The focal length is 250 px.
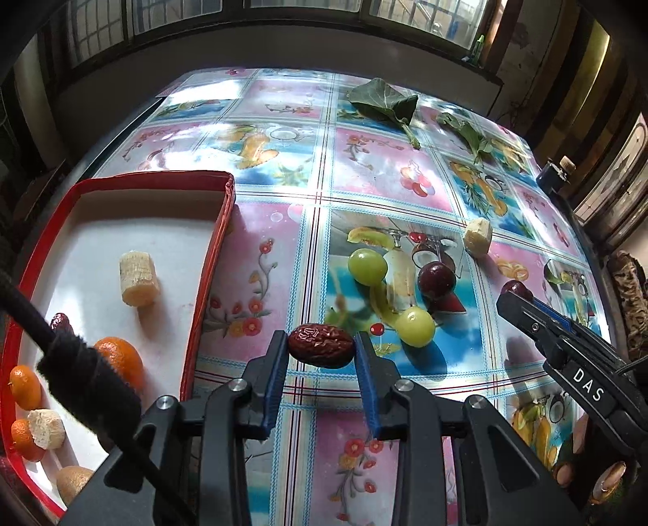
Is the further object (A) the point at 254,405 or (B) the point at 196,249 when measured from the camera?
(B) the point at 196,249

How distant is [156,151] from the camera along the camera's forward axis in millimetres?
226

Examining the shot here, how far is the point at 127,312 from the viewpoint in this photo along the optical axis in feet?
0.434

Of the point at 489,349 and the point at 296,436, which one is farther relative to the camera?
the point at 489,349

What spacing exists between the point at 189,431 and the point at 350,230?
16.8 cm

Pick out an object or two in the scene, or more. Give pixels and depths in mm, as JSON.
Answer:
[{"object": "pale banana chunk", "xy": [478, 237], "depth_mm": 179}, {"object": "glossy tablecloth", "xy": [259, 251], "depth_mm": 173}, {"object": "red tray", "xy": [211, 259], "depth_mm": 131}, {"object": "wrinkled red date", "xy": [321, 345], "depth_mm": 111}]

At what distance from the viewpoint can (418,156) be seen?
10.49 inches

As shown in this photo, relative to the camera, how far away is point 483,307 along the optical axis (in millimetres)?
172

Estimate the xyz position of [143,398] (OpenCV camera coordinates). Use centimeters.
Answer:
(-10.7, 7.6, 10.8)

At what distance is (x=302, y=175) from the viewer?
0.217m

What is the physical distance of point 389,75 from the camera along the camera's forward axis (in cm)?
87.0

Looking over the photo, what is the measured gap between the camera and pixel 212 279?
0.478 ft

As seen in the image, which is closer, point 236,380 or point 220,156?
point 236,380

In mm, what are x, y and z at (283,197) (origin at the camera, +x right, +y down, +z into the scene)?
(-32, -64, 201)

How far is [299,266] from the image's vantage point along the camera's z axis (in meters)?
0.170

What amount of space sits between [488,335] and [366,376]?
0.135 metres

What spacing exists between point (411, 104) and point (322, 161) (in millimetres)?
213

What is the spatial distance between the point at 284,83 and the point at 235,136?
0.617 ft
